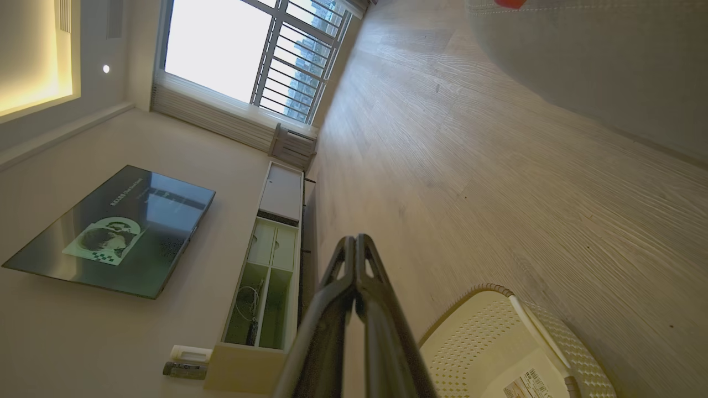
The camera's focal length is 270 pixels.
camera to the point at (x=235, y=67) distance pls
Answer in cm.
387 cm
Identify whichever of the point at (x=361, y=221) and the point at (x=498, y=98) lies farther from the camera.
The point at (x=361, y=221)
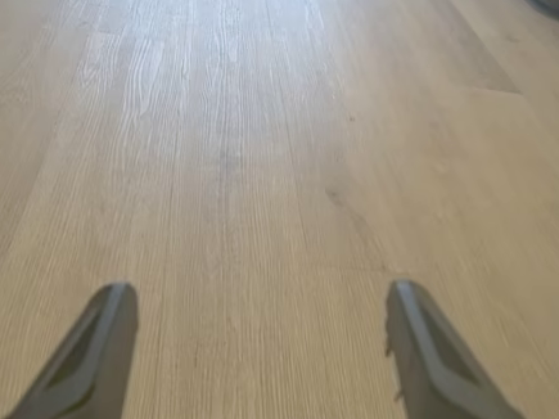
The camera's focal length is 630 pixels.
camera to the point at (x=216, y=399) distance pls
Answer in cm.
64 cm
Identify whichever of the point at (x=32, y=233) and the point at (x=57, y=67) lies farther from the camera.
The point at (x=57, y=67)
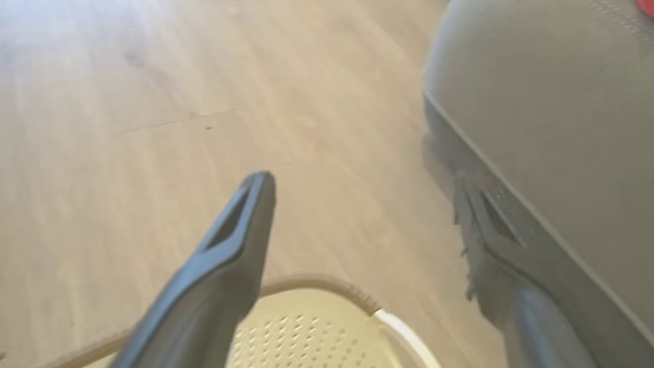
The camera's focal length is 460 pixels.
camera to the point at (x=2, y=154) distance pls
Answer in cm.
59 cm
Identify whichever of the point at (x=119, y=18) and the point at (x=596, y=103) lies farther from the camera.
The point at (x=119, y=18)
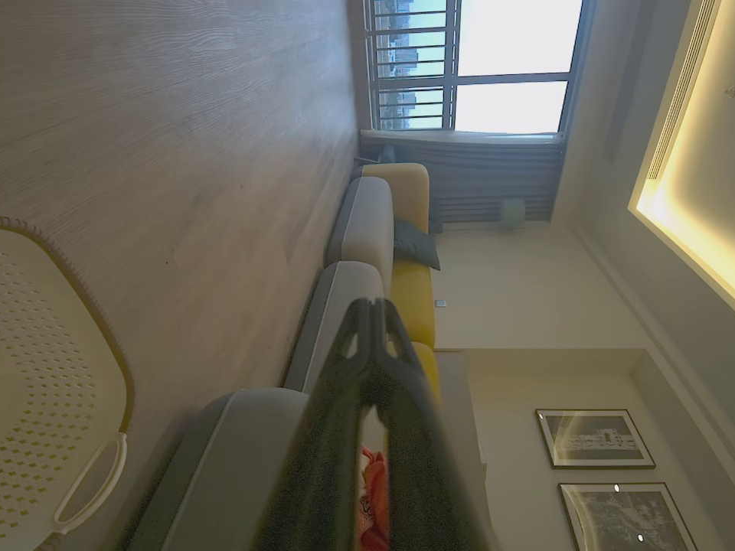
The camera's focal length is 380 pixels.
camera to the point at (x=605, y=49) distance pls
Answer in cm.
354 cm
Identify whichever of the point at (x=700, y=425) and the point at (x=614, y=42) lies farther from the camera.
The point at (x=614, y=42)
